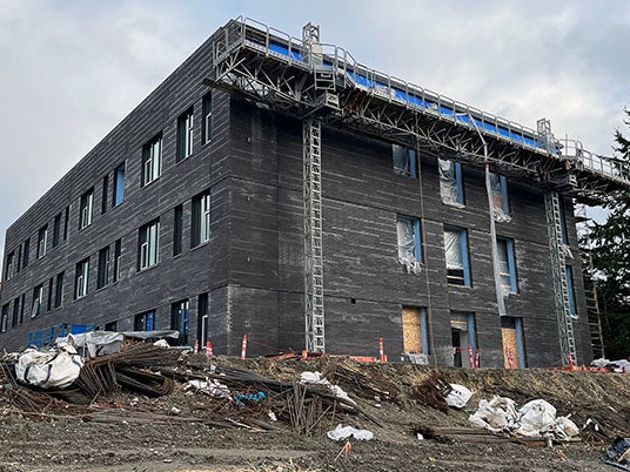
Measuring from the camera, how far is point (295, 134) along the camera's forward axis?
76.6 ft

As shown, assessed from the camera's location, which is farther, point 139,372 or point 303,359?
point 303,359

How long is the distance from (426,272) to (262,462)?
57.8 ft

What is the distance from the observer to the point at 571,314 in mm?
29467

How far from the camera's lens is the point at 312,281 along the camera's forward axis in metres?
21.0

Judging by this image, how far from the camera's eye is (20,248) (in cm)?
4215

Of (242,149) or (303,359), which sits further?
(242,149)

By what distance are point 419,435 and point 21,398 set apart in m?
7.63

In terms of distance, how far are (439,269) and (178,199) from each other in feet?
34.3

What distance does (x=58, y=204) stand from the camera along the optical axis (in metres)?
36.5

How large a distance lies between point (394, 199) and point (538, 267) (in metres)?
8.66

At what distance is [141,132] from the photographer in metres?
27.9

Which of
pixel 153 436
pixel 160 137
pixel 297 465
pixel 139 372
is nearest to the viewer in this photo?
pixel 297 465

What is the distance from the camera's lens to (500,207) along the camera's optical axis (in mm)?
29149

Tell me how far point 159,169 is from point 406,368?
45.1ft

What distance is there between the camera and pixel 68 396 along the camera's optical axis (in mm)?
12123

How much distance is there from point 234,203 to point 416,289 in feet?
26.4

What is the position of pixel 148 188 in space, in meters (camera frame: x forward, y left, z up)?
(26.64, 6.83, 1.96)

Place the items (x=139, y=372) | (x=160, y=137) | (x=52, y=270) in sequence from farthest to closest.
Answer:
(x=52, y=270) > (x=160, y=137) > (x=139, y=372)

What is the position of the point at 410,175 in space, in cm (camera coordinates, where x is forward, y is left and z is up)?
(2625, -384, 243)

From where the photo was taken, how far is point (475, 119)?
28.3 m

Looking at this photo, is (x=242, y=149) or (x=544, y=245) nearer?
(x=242, y=149)

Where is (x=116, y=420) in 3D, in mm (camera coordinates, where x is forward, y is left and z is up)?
(11047, 3384, -3163)
